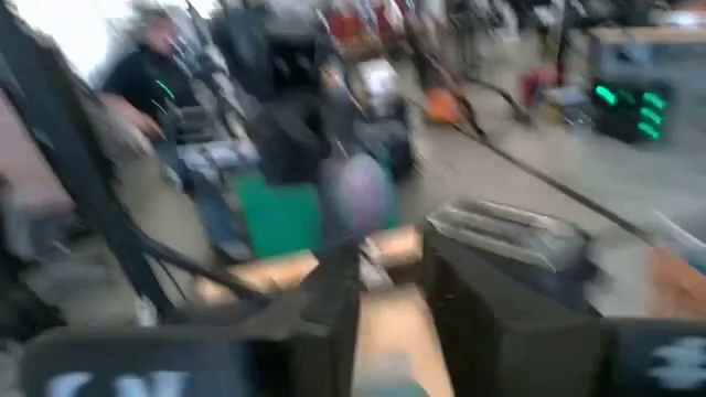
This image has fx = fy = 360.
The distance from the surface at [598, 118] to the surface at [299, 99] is 3.61 metres.
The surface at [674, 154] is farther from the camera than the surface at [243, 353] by 2.61 metres.
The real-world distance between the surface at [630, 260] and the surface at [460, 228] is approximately 1.82 metres.
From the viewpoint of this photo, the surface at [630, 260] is 1.83 metres away.
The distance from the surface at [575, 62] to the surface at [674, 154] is 1.24 metres.
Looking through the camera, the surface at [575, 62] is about 3.36 metres away.
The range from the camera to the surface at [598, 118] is 3.09 metres.
